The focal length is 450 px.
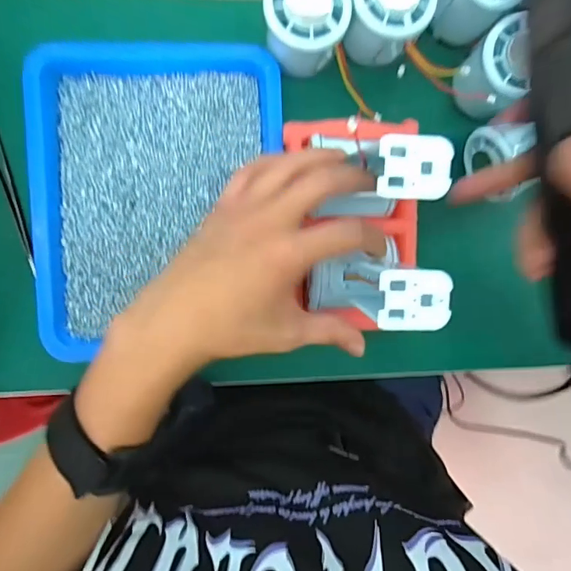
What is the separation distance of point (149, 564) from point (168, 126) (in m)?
0.286

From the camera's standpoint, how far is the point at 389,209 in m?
0.295

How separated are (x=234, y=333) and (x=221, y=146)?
16.6 cm

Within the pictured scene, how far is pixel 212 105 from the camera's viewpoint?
12.88 inches

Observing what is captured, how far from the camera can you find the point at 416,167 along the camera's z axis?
19.0 centimetres

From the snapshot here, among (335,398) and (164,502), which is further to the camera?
(335,398)

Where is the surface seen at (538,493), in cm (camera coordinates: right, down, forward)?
(36.0, 29.5, 63.5)

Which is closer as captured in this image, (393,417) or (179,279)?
(179,279)

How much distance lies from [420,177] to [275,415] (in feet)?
0.858

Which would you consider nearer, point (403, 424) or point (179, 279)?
point (179, 279)

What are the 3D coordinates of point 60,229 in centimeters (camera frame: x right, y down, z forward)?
(-16.0, -4.0, 31.9)

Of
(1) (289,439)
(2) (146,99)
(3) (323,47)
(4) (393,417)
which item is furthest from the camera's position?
(4) (393,417)

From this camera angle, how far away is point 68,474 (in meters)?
0.235

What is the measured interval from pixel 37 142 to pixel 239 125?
0.138m

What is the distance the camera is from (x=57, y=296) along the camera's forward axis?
1.040ft

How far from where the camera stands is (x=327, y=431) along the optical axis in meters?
0.388

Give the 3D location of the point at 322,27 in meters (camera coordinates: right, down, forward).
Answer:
(0.024, -0.168, 0.286)

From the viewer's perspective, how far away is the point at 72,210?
0.320m

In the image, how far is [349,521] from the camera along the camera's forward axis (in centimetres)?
29.0

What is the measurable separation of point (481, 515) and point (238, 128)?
0.676 meters

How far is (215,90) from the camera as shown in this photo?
325mm

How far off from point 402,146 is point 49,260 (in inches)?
9.90

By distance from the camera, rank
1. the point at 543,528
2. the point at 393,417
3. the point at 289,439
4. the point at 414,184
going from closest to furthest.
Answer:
the point at 414,184 → the point at 289,439 → the point at 393,417 → the point at 543,528
